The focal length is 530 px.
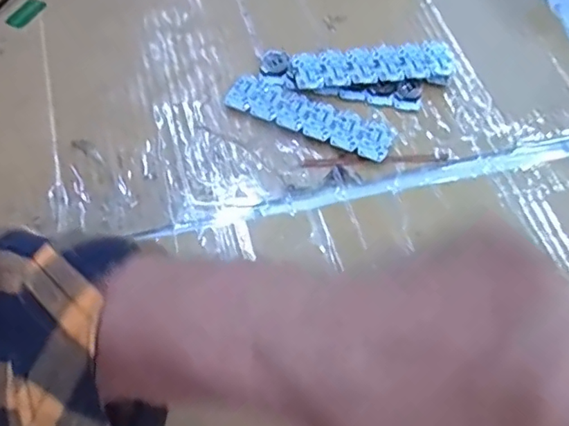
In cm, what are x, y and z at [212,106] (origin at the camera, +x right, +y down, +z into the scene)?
(-4.7, -7.0, 34.5)

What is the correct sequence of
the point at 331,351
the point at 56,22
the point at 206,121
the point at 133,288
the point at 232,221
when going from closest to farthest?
the point at 331,351 → the point at 133,288 → the point at 232,221 → the point at 206,121 → the point at 56,22

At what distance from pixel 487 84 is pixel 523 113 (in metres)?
0.030

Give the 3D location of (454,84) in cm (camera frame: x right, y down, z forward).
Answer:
(11.4, -8.6, 35.6)

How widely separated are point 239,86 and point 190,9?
0.077 meters

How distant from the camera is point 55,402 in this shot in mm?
184

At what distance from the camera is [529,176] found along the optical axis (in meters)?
0.329

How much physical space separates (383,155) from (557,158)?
11.3cm

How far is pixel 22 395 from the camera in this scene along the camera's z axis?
0.187m

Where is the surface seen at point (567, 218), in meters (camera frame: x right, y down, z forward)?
(0.173, 0.003, 0.323)

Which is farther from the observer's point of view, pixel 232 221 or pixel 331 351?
pixel 232 221

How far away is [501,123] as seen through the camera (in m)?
0.347

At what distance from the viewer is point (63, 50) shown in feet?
1.199

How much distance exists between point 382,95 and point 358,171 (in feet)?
0.202

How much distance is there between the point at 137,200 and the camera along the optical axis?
31.0 centimetres

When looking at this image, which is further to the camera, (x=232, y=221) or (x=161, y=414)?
(x=232, y=221)

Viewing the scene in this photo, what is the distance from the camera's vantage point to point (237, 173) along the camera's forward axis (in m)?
0.322

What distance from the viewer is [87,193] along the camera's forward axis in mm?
309

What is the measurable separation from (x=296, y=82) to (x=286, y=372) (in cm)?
22.6

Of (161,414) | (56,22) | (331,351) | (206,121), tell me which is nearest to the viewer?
(331,351)

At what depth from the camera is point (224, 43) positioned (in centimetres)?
36.9

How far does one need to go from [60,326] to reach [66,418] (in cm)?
3.4

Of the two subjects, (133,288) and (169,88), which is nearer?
(133,288)
